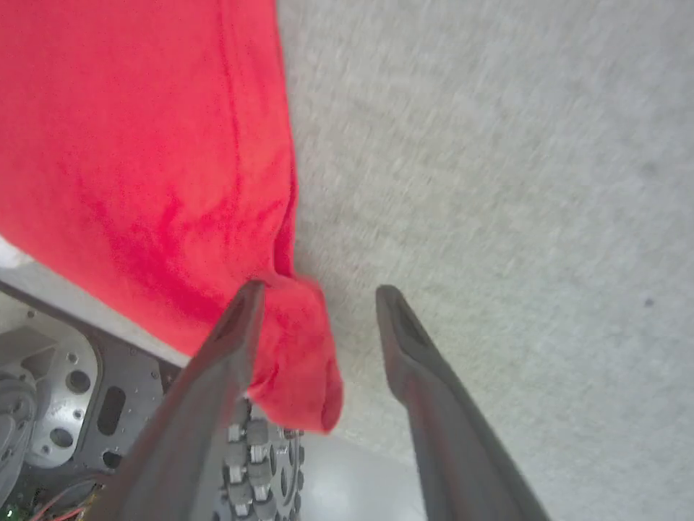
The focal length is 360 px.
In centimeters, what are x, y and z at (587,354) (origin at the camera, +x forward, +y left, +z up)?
(12.5, -7.8, -3.1)

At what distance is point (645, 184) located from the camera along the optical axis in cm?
11.5

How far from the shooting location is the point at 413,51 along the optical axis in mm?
105

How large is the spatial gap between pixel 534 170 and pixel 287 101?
7.6 cm

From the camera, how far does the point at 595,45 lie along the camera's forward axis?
0.107 meters

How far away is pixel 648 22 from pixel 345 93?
0.089 metres

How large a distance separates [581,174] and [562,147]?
10 millimetres

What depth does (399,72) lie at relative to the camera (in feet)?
0.346

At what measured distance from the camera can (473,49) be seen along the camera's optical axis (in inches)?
4.16

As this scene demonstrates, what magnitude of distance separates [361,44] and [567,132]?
6.5 centimetres

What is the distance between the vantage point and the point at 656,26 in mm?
107

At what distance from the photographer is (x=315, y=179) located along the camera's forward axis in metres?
0.111

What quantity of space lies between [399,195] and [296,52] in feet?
0.170

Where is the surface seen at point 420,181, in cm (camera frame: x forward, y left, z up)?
(11.2, -2.2, 2.4)

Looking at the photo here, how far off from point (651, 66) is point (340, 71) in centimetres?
9.0

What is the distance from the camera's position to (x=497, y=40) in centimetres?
10.6

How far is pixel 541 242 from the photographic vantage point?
0.382ft

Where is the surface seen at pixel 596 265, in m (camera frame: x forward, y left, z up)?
(0.118, -0.077, -0.002)
